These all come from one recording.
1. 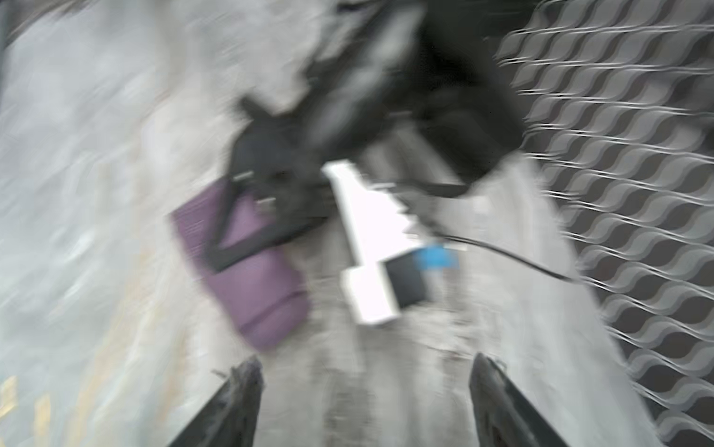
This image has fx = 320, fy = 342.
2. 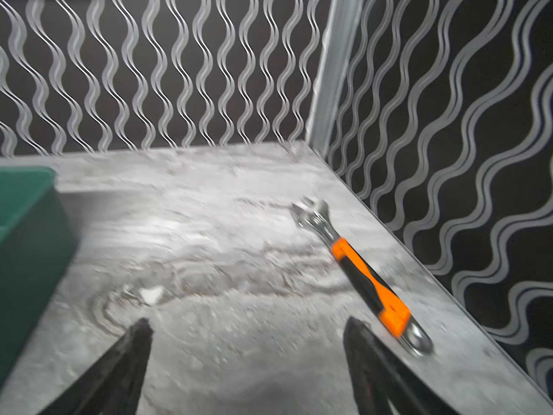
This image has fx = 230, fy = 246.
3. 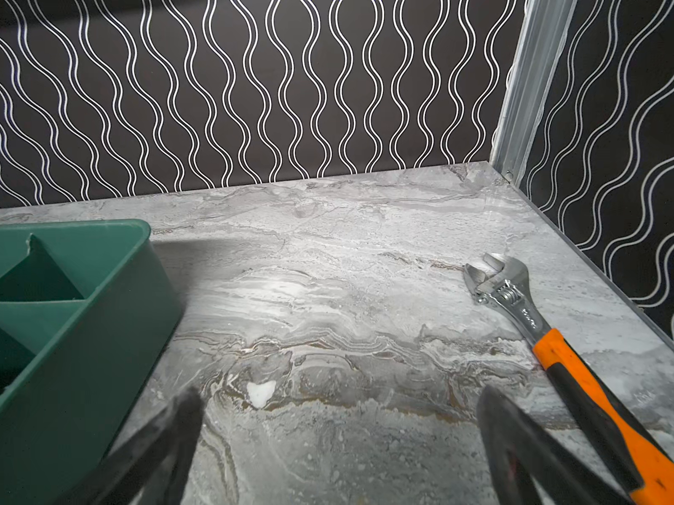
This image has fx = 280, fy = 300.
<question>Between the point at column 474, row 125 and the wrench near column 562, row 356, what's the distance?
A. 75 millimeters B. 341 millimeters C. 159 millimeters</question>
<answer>B</answer>
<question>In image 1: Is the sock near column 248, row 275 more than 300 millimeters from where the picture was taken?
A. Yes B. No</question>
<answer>B</answer>
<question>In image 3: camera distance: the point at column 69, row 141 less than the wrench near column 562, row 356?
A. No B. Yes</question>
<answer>A</answer>
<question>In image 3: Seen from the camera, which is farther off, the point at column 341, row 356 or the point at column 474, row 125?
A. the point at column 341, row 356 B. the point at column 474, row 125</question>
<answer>B</answer>
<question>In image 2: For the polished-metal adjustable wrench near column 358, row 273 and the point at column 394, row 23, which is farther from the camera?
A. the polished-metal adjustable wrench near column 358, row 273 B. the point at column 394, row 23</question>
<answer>B</answer>
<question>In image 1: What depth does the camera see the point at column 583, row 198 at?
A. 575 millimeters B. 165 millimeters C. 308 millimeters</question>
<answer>A</answer>
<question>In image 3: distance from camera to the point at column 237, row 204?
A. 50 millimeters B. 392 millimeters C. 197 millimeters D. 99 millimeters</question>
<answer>B</answer>
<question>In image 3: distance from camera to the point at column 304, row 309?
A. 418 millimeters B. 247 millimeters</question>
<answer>B</answer>
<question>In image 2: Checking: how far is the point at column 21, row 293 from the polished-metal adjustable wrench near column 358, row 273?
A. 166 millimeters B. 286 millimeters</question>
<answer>B</answer>
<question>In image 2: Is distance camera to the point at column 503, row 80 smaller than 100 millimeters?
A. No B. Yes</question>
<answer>A</answer>
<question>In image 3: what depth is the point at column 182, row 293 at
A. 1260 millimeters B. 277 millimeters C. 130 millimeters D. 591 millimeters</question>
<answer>B</answer>
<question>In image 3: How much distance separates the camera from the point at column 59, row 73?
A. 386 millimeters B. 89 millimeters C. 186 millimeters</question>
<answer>A</answer>
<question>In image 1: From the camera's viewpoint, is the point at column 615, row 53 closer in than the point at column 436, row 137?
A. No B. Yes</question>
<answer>A</answer>
